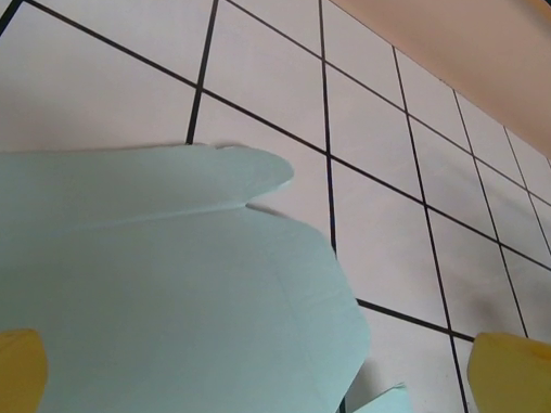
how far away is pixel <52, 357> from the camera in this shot 14.4 cm.
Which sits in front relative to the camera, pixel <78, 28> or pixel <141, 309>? Pixel <141, 309>.
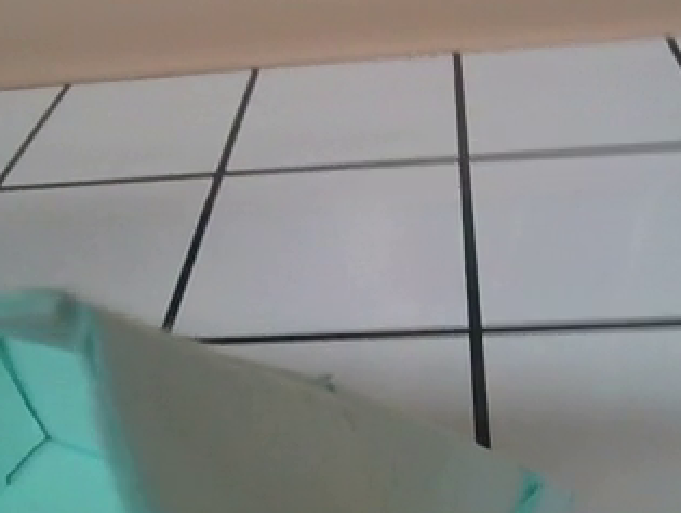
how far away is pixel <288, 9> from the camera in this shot 44.6 cm.
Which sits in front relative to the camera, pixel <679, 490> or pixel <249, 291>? Pixel <679, 490>.
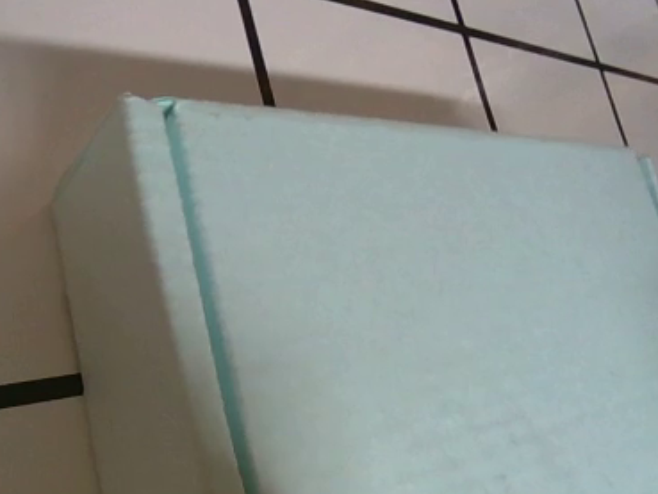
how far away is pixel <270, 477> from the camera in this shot 9.2 cm.
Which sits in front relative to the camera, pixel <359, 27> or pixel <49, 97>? Pixel <49, 97>.
